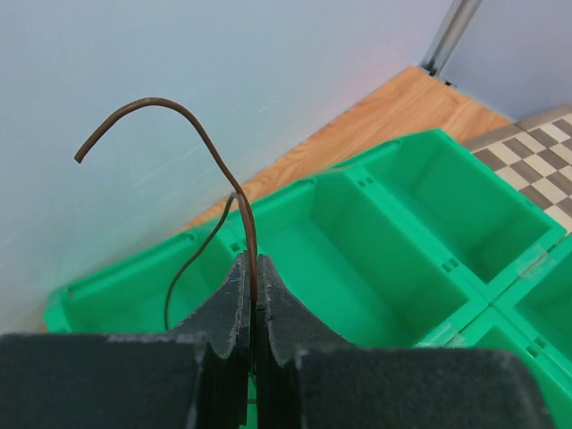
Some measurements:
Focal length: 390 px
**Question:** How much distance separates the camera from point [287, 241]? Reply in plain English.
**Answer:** Point [287, 241] sits 356 mm from the camera.

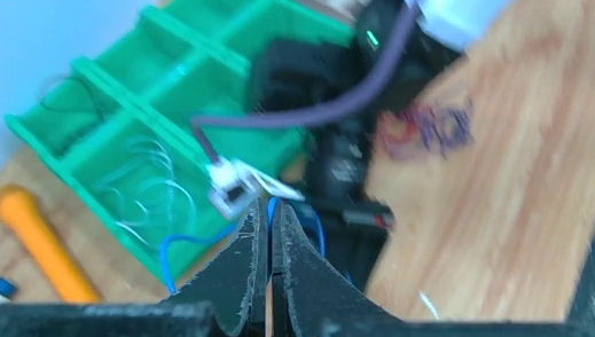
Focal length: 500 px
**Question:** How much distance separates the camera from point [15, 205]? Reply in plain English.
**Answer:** Point [15, 205] sits 584 mm from the camera.

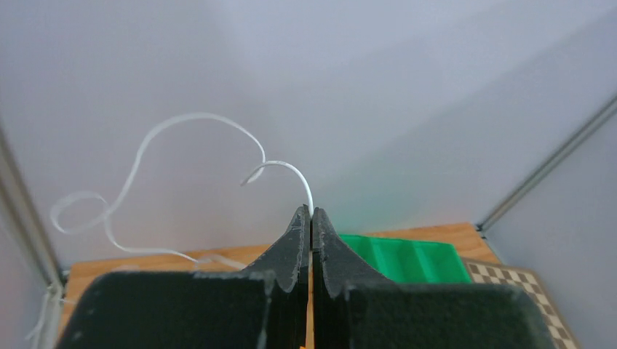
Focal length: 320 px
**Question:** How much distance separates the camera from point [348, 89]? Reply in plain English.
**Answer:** Point [348, 89] sits 513 mm from the camera.

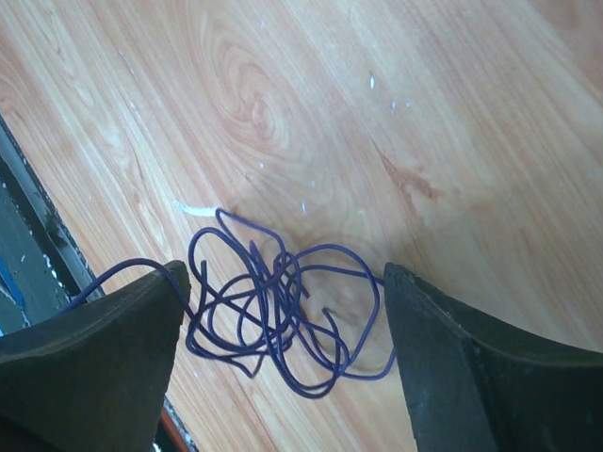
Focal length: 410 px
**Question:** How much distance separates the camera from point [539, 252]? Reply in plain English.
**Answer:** Point [539, 252] sits 125 mm from the camera.

